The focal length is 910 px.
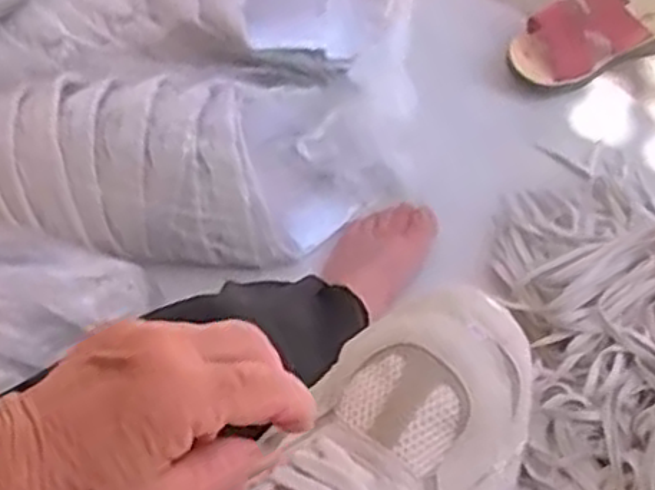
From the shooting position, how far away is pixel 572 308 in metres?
0.820

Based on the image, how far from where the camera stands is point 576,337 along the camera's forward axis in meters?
0.812

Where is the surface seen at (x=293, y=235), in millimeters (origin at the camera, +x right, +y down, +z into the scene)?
(-33, -9, 866)

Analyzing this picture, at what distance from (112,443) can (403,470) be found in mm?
154

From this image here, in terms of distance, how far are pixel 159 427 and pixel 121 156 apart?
1.744ft

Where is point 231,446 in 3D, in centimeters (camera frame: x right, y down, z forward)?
(-3.4, 7.2, 31.9)

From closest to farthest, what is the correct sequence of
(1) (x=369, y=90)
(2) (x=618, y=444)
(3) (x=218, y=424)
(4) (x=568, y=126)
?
(3) (x=218, y=424) < (2) (x=618, y=444) < (1) (x=369, y=90) < (4) (x=568, y=126)

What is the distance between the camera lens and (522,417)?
1.463ft

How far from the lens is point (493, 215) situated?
92.0 centimetres

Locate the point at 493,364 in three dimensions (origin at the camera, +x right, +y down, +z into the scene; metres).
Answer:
(0.077, 0.056, 0.422)

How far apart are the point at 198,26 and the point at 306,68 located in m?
0.103

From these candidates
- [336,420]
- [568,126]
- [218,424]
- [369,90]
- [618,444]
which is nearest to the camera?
[218,424]

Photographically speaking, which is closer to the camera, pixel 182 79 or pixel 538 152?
pixel 182 79

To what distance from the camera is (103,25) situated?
831 millimetres

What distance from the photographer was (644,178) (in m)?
0.953

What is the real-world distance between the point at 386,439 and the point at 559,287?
0.472 metres

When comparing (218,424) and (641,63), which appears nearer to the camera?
(218,424)

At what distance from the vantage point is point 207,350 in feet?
1.010

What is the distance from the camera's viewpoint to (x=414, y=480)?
1.288ft

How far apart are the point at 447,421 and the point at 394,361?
0.036m

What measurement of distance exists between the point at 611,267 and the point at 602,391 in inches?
4.54

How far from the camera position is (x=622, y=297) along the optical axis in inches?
32.10

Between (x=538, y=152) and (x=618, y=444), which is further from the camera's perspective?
(x=538, y=152)
